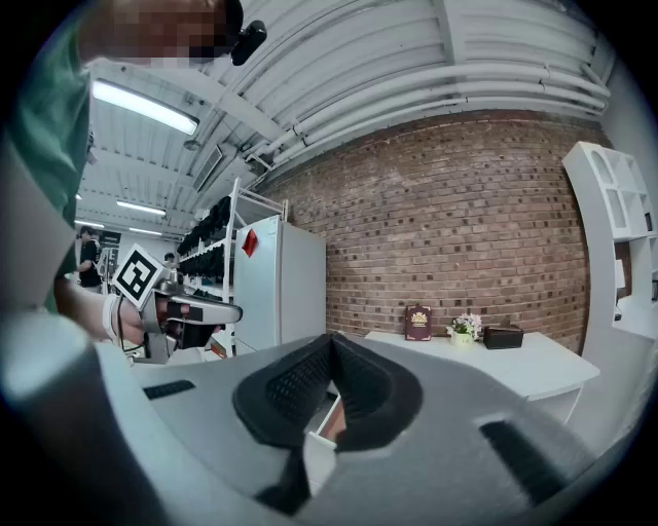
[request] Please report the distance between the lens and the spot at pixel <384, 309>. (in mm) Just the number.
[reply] 1079
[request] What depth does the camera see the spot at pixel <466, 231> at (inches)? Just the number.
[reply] 32.8
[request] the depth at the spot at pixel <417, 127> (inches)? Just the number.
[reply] 41.3
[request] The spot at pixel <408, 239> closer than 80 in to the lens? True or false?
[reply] True.
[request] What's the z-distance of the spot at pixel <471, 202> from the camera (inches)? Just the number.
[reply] 32.3
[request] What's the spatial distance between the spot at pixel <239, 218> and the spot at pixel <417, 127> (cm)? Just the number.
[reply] 179.5
